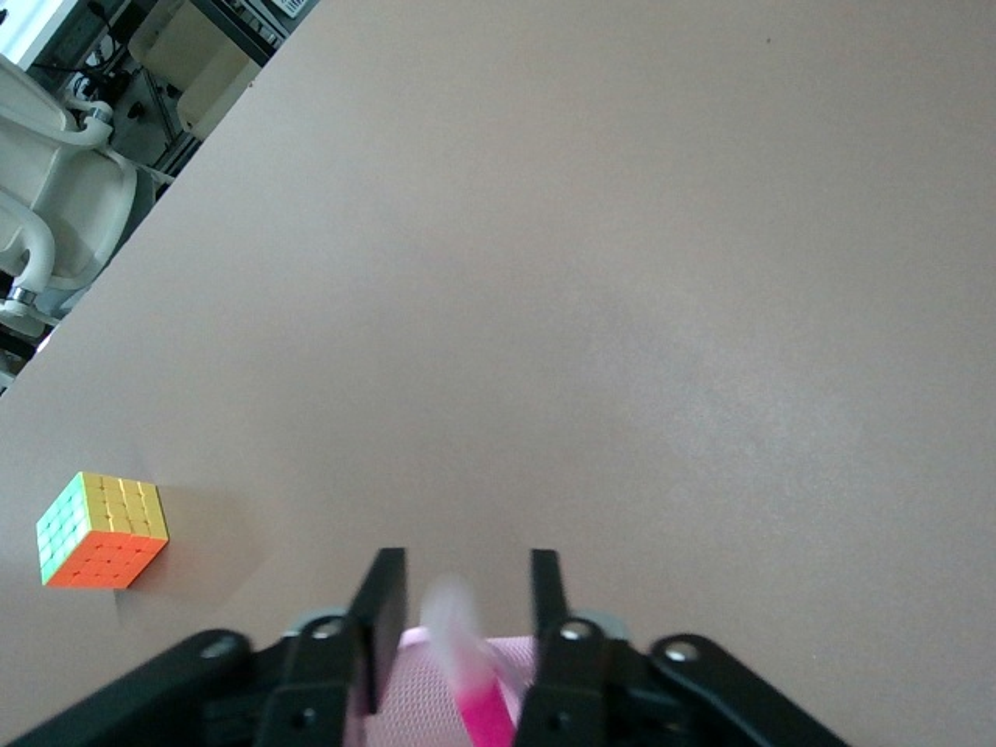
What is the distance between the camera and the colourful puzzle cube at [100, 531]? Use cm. 42.0 cm.
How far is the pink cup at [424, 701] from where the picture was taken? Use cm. 21.0 cm.
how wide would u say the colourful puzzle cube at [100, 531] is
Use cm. 9.5 cm.
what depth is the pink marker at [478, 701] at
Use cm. 19.5 cm.
